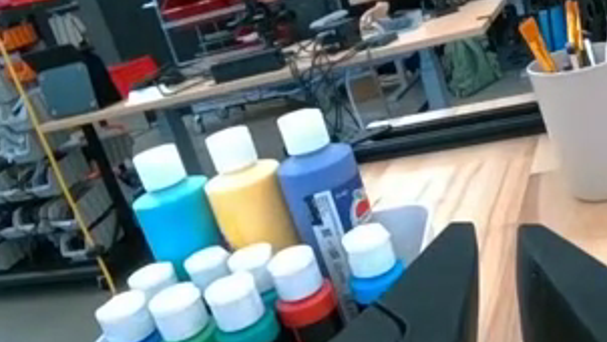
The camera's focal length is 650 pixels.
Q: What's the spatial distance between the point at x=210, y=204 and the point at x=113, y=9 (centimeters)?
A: 546.6 centimetres
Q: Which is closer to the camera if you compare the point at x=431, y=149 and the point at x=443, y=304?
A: the point at x=443, y=304
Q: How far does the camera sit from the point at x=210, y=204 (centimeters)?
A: 43.8 centimetres
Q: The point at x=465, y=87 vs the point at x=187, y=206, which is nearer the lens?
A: the point at x=187, y=206
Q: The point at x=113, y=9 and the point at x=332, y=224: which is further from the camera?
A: the point at x=113, y=9
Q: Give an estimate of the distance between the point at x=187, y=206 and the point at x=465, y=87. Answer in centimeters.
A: 358.7 centimetres
